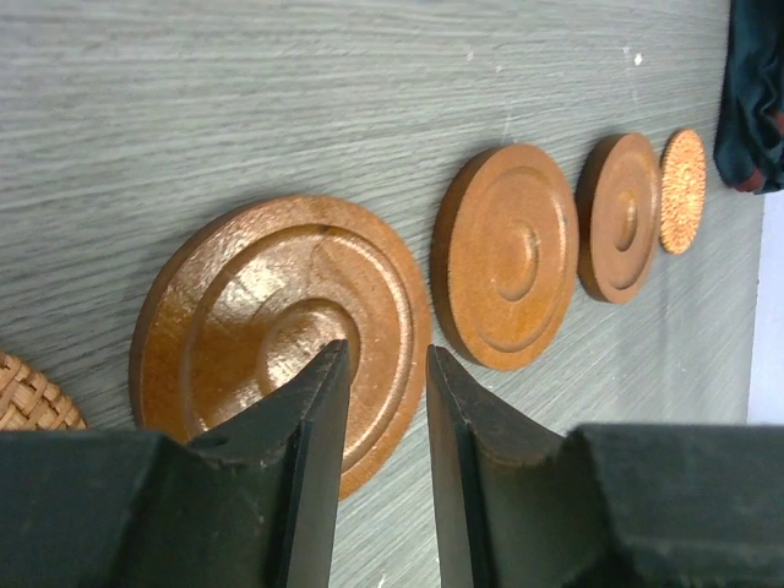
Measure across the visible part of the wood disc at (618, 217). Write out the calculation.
Actual size ≈ 10.5 cm
Edges: (618, 136), (618, 303)
Apparent size = 303 − 136 = 167 px
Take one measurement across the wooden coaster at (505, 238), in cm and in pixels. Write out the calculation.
Actual size ≈ 10.4 cm
Edges: (504, 147), (504, 369)
Apparent size = 369 − 147 = 222 px
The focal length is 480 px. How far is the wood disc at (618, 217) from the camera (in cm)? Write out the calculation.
Distance from the camera = focal length × actual size / apparent size = 480 × 10.5 / 167 = 30.2 cm
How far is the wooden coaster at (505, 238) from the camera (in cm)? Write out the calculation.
Distance from the camera = focal length × actual size / apparent size = 480 × 10.4 / 222 = 22.5 cm
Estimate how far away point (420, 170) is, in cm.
19.5
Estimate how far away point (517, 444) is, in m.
0.073
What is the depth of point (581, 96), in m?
0.273
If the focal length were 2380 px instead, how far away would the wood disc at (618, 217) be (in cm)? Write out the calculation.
Distance from the camera = focal length × actual size / apparent size = 2380 × 10.5 / 167 = 149.6 cm
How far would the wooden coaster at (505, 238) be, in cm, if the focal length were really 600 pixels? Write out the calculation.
Distance from the camera = focal length × actual size / apparent size = 600 × 10.4 / 222 = 28.1 cm
